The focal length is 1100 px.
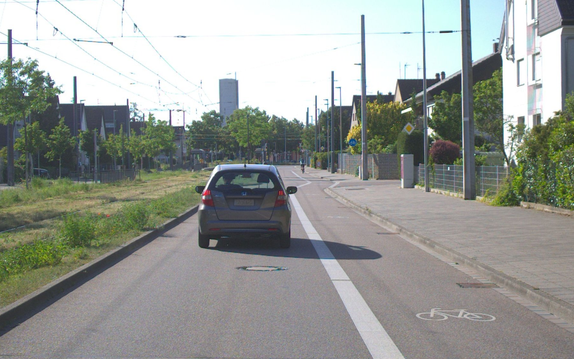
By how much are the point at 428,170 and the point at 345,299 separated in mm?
40619

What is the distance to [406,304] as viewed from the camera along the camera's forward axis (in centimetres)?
1214

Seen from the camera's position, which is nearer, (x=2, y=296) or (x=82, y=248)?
(x=2, y=296)

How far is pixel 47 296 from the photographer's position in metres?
11.6

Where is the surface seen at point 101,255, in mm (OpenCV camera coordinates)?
(-2848, 1161, 16836)

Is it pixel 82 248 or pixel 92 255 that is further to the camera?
pixel 82 248

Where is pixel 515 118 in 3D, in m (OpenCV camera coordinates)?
(11.83, -3.12, 56.74)

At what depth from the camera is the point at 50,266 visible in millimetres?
15293

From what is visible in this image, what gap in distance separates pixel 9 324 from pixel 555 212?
845 inches

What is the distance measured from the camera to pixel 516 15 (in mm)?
54744

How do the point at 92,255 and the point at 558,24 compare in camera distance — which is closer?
the point at 92,255

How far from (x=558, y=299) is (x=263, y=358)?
174 inches

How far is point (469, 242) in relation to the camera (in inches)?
792

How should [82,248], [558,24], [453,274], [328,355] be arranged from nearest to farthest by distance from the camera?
[328,355] → [453,274] → [82,248] → [558,24]

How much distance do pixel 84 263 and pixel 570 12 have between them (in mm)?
34951

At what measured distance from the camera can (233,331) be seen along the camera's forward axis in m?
9.98

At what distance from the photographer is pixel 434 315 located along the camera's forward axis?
440 inches

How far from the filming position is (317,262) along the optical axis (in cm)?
1716

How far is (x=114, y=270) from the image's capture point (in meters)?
15.4

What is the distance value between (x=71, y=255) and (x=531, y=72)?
40641 millimetres

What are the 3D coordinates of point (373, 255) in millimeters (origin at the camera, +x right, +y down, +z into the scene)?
(1475, 1291, 18663)

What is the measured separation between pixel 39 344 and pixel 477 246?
11.4m

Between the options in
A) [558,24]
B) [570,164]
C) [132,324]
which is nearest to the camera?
[132,324]
